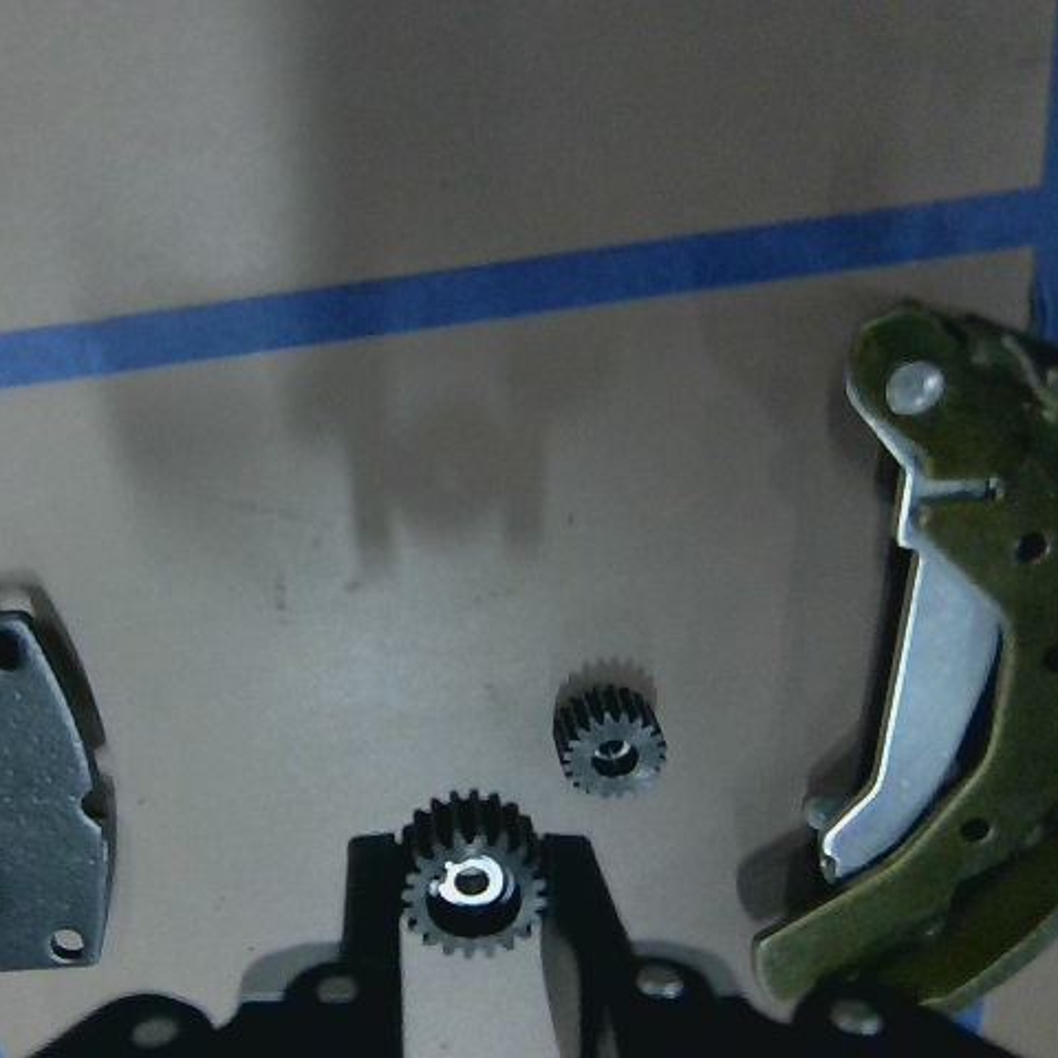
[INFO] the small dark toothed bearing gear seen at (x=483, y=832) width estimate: 1.9 centimetres
